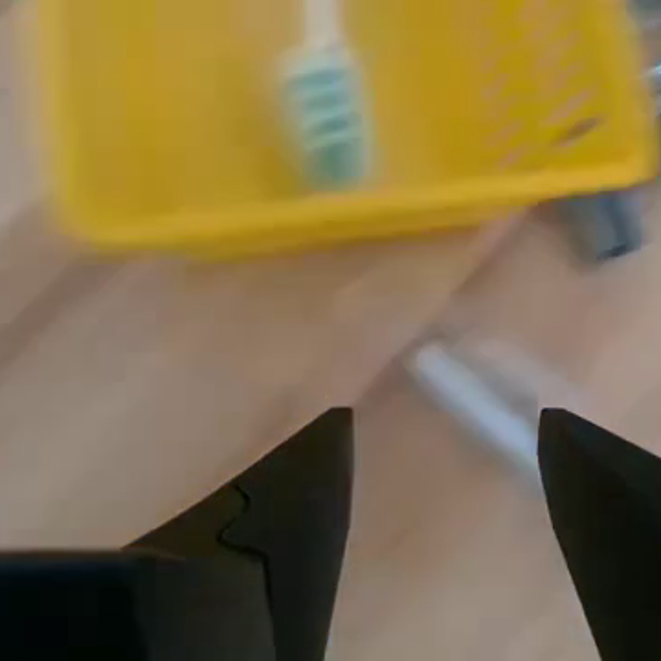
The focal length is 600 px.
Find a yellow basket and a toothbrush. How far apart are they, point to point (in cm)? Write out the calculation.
Yellow basket: pixel (507, 98), depth: about 15.3 cm
Toothbrush: pixel (324, 100), depth: about 13.4 cm
Difference across the image: about 4.6 cm
Depth difference = 15.3 - 13.4 = 1.9 cm
Straight-line distance = sqrt(difference across the image^2 + depth difference^2) = sqrt(4.6^2 + 1.9^2) = 5.0 cm
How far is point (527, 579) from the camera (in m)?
0.15
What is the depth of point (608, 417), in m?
0.16
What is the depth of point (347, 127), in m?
0.14
